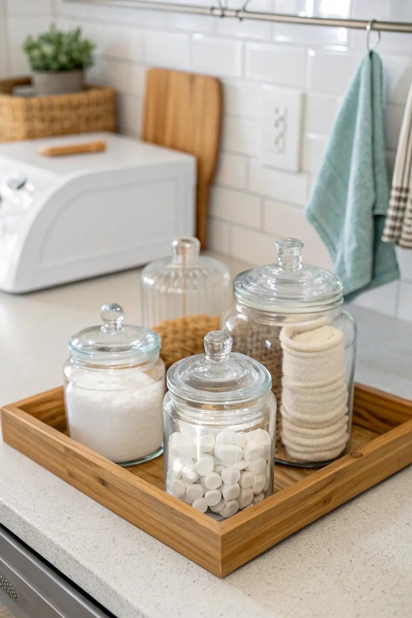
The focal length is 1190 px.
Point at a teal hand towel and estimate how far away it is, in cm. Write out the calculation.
Position in the image: (357, 186)
Opposite edges: (353, 298), (368, 53)
Size in the image = sqrt((368 - 353)**2 + (298 - 53)**2) = 245 px
Physical size ~ 34.5 cm
Depth = focal length * physical size / size in the image = 1190 * 34.5 / 245 = 167.6 cm
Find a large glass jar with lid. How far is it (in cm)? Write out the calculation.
Position in the image: (298, 351)
Opposite edges: (276, 242), (326, 463)
Size in the image = sqrt((326 - 276)**2 + (463 - 242)**2) = 227 px
Physical size ~ 25.3 cm
Depth = focal length * physical size / size in the image = 1190 * 25.3 / 227 = 132.6 cm
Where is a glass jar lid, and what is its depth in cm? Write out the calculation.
Position in the image: (288, 283)
Opposite edges: (233, 282), (341, 285)
Size in the image = sqrt((341 - 233)**2 + (285 - 282)**2) = 108 px
Physical size ~ 12.2 cm
Depth = focal length * physical size / size in the image = 1190 * 12.2 / 108 = 134.4 cm
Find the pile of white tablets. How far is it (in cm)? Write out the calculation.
Position in the image: (219, 470)
Opposite edges: (167, 472), (270, 467)
Size in the image = sqrt((270 - 167)**2 + (472 - 467)**2) = 103 px
Physical size ~ 10.4 cm
Depth = focal length * physical size / size in the image = 1190 * 10.4 / 103 = 120.2 cm
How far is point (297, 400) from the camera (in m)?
1.313
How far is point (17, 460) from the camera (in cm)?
136.6
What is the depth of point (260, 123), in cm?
196.0
